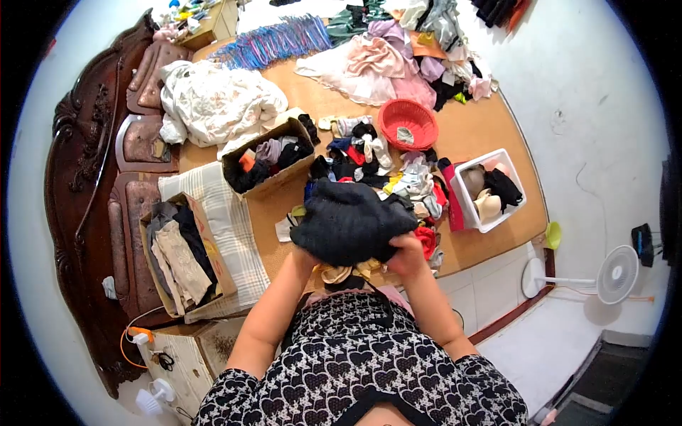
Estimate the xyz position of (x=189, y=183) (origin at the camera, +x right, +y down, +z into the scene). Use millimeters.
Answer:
(-688, -120, 808)

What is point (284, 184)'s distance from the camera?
828 millimetres

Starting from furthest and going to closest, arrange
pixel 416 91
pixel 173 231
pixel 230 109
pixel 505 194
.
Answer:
pixel 416 91 → pixel 230 109 → pixel 505 194 → pixel 173 231

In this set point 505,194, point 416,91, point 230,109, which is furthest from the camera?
point 416,91

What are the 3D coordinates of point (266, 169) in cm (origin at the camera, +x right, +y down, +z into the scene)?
(-25.8, -14.1, 70.9)

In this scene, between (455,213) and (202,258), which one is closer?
(202,258)

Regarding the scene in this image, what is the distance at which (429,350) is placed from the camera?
0.220 metres

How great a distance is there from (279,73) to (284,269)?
3.595 ft

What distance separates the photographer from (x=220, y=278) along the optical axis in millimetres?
637

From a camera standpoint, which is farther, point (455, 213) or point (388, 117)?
point (388, 117)

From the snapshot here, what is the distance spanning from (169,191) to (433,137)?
49.52 inches

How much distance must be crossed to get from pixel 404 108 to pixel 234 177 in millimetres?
826

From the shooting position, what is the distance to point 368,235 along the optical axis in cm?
31.7

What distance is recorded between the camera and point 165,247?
568 mm

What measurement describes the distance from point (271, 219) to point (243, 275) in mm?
262

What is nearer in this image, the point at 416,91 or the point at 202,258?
the point at 202,258

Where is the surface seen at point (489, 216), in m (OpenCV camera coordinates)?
(0.600, 0.026, 0.750)

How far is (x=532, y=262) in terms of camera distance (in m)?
1.355

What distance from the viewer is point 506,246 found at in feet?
3.005

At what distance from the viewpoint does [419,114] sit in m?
0.945

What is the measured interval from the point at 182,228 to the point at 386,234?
706mm

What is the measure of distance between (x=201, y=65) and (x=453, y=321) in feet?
5.034

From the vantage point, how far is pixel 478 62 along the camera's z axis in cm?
102.2
